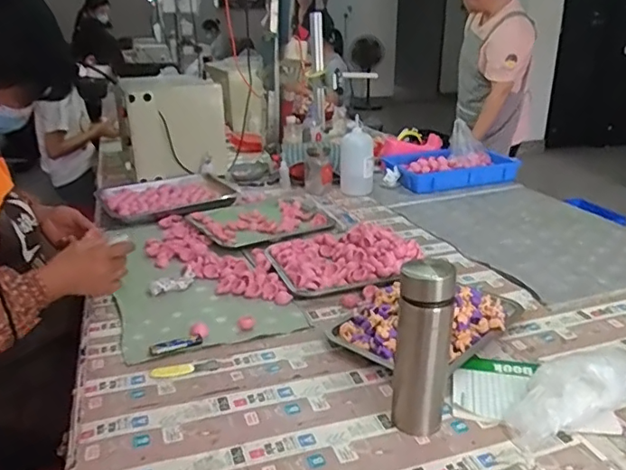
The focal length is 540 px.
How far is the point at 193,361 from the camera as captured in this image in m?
0.806

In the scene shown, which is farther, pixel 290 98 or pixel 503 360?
pixel 290 98

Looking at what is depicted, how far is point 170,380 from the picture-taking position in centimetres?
76.6

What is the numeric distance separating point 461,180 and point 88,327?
109.0 centimetres

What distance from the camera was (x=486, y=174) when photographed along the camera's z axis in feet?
5.224

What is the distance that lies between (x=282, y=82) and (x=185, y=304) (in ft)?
3.545

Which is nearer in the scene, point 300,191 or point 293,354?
point 293,354

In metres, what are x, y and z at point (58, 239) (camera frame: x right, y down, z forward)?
(-0.506, 0.010, 1.077)

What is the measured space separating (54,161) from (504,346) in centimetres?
206.7

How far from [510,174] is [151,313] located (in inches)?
44.15

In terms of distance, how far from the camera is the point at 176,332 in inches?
34.16

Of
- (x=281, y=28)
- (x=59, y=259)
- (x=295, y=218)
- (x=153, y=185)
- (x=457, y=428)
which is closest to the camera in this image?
(x=457, y=428)

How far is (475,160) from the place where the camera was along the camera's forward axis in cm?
163.7

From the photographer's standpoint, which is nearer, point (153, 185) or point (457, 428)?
point (457, 428)

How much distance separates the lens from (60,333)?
37.84 inches

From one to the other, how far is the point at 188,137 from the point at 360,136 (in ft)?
1.630

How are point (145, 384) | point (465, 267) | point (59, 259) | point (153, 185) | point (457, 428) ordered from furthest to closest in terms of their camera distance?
1. point (153, 185)
2. point (465, 267)
3. point (59, 259)
4. point (145, 384)
5. point (457, 428)

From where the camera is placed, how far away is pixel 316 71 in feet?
7.568

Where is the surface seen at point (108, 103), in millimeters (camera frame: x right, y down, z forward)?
(-901, -580, 2394)

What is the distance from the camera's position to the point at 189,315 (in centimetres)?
91.6

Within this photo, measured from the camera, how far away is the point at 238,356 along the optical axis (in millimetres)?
819

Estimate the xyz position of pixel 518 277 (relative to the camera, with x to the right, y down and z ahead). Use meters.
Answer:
(0.397, 0.081, 1.047)

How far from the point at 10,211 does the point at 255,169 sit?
2.691ft
